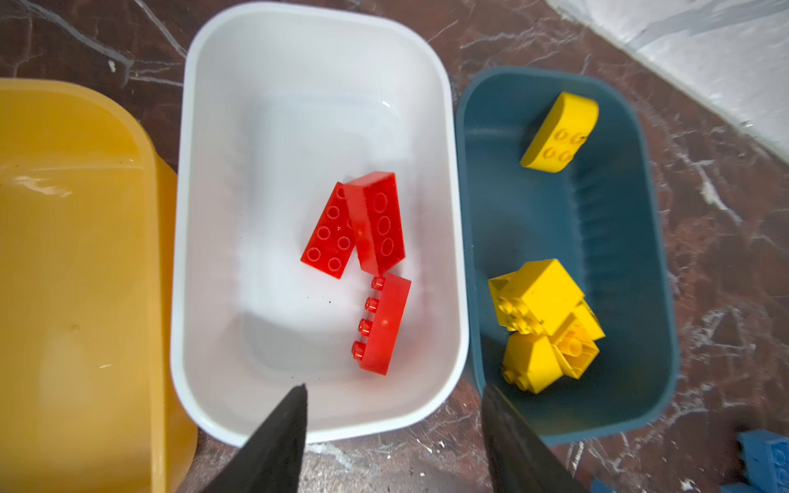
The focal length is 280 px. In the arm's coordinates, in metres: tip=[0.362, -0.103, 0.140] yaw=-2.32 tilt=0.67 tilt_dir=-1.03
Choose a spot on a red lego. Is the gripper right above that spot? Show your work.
Red lego: at (379, 329)
Going straight down, the gripper lands at: (357, 349)
Offset right in the image ≈ 0.014 m
Offset up in the image ≈ 0.013 m
Image right, in the arm's axes = (cos(yaw), sin(yaw)) = (cos(-2.32), sin(-2.32)) = (-0.681, -0.732)
Image up, in the arm's axes = (-sin(yaw), cos(yaw)) = (0.732, -0.681)
Move = offset right · image right + offset up · image up = 0.014 · (-0.681, -0.732) + 0.013 · (0.732, -0.681) = (0.000, -0.019) m
Target = tip + move = (0.362, -0.103) + (0.000, -0.019) = (0.362, -0.122) m
Length of the move = √(0.000² + (-0.019)²) = 0.019 m
Lined up (within 0.02 m)? 0.019 < 0.02, so yes
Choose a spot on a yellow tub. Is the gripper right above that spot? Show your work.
Yellow tub: at (97, 428)
Going straight down, the gripper lands at: (357, 349)
Offset right in the image ≈ -0.164 m
Offset up in the image ≈ -0.044 m
Image right, in the arm's axes = (cos(yaw), sin(yaw)) = (cos(-2.32), sin(-2.32)) = (-0.681, -0.732)
Image up, in the arm's axes = (-sin(yaw), cos(yaw)) = (0.732, -0.681)
Move = offset right · image right + offset up · image up = -0.164 · (-0.681, -0.732) + (-0.044) · (0.732, -0.681) = (0.079, 0.150) m
Target = tip + move = (0.362, -0.103) + (0.079, 0.150) = (0.441, 0.047) m
Length of the move = √(0.079² + 0.150²) = 0.170 m
Lined up (within 0.02 m)? 0.170 ≥ 0.02, so no
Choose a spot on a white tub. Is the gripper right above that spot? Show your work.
White tub: at (319, 100)
Going straight down, the gripper lands at: (357, 349)
Offset right in the image ≈ -0.036 m
Offset up in the image ≈ 0.188 m
Image right, in the arm's axes = (cos(yaw), sin(yaw)) = (cos(-2.32), sin(-2.32)) = (-0.681, -0.732)
Image up, in the arm's axes = (-sin(yaw), cos(yaw)) = (0.732, -0.681)
Move = offset right · image right + offset up · image up = -0.036 · (-0.681, -0.732) + 0.188 · (0.732, -0.681) = (0.162, -0.102) m
Target = tip + move = (0.362, -0.103) + (0.162, -0.102) = (0.524, -0.205) m
Length of the move = √(0.162² + (-0.102)²) = 0.191 m
Lined up (within 0.02 m)? 0.191 ≥ 0.02, so no
